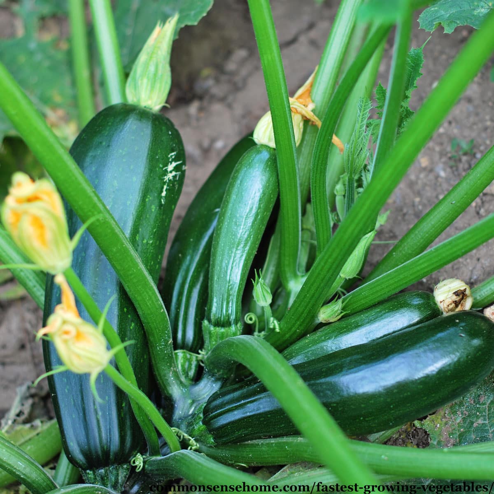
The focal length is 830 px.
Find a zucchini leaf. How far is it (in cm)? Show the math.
Location: (409, 88)
Edge pixels: (374, 141), (427, 39)
Span in pixels = sqrt((427 - 374)^2 + (141 - 39)^2) = 115 px
True span: about 7.1 cm
Distance from the camera = focal length * true span / span in pixels = 830 * 7.1 / 115 = 51.2 cm
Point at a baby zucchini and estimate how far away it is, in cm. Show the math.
Location: (238, 239)
Edge pixels: (208, 349), (262, 145)
Span in pixels = sqrt((262 - 208)^2 + (349 - 145)^2) = 211 px
True span: about 13.7 cm
Distance from the camera = focal length * true span / span in pixels = 830 * 13.7 / 211 = 53.9 cm
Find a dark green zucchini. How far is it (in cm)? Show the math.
Location: (144, 216)
Edge pixels: (91, 477), (138, 106)
Span in pixels = sqrt((138 - 91)^2 + (477 - 106)^2) = 374 px
True span: about 24.1 cm
Distance from the camera = focal length * true span / span in pixels = 830 * 24.1 / 374 = 53.5 cm
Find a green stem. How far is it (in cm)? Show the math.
Location: (328, 134)
Edge pixels: (318, 251), (377, 27)
Span in pixels = sqrt((377 - 318)^2 + (251 - 27)^2) = 232 px
True span: about 13.3 cm
Distance from the camera = focal length * true span / span in pixels = 830 * 13.3 / 232 = 47.6 cm
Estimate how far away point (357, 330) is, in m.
0.512
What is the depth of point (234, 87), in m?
0.756
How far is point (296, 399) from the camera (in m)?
0.389
